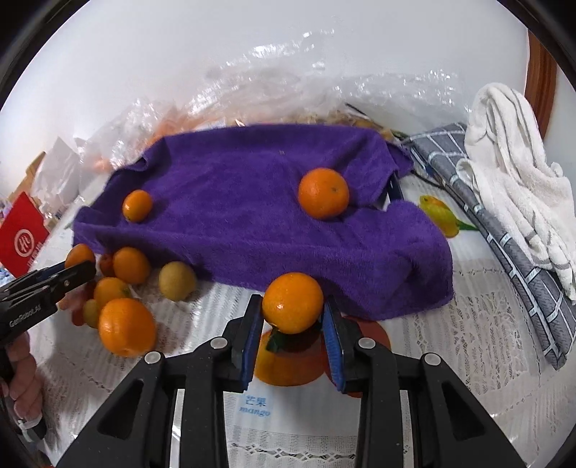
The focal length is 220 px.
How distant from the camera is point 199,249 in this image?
0.13 metres

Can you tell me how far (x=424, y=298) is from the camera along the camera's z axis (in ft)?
0.40

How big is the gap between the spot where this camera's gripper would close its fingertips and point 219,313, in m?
0.05

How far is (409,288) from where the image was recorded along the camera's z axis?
11.9cm

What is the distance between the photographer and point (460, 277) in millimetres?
140

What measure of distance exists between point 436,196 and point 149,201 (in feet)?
1.04

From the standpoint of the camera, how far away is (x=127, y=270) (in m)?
0.14

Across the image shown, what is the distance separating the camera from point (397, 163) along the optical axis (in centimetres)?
23.3

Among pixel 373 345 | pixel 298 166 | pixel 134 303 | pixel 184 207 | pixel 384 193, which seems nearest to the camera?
pixel 373 345

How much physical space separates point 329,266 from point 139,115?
41.8 cm

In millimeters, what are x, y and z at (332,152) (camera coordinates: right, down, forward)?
(44, -101, 229)

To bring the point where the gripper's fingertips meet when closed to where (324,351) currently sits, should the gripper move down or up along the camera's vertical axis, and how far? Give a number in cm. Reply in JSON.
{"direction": "down", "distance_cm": 2.6}

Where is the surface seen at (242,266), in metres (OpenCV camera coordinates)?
(-0.031, 0.014, 0.134)

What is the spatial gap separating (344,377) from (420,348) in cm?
8.0

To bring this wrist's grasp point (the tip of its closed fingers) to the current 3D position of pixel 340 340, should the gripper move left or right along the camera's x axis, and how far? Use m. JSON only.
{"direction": "right", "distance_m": 0.017}

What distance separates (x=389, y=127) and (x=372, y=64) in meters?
0.11

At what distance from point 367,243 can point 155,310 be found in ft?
0.55

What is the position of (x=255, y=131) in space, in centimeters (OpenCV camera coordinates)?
(-4.9, -14.9, 26.5)

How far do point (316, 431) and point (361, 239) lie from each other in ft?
0.44

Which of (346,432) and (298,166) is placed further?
(298,166)

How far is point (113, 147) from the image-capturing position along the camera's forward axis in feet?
0.93

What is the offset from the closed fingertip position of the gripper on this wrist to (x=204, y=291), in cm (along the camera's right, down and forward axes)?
(-6.4, -0.3, 1.9)

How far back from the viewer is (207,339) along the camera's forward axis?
4.92 inches

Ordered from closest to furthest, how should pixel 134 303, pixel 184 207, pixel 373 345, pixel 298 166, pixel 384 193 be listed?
pixel 373 345, pixel 134 303, pixel 384 193, pixel 184 207, pixel 298 166

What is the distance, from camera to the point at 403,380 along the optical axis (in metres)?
0.06

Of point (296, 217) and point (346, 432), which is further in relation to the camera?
point (296, 217)

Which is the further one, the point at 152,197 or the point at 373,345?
the point at 152,197
